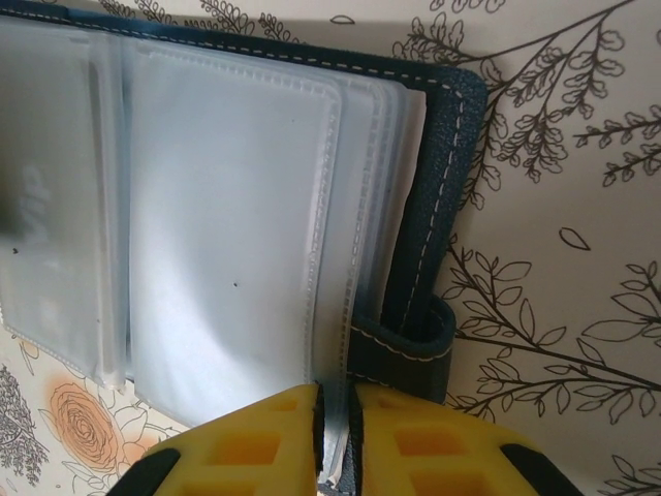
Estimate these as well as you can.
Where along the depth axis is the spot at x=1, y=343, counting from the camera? ~163 millimeters
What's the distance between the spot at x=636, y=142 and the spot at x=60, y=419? ~202 millimeters
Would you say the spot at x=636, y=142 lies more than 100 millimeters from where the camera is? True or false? False
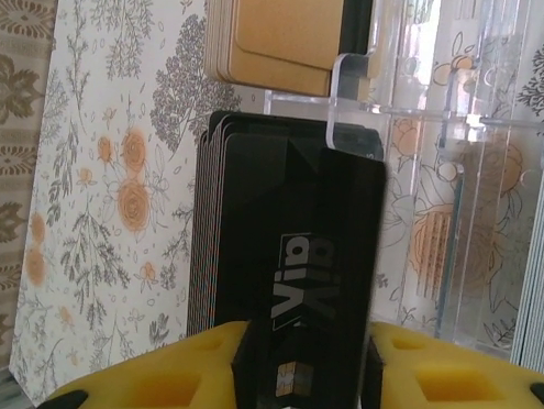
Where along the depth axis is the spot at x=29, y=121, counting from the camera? ~444 millimeters
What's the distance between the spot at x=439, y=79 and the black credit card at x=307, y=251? ~113 millimeters
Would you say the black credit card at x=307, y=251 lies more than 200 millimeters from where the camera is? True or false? False
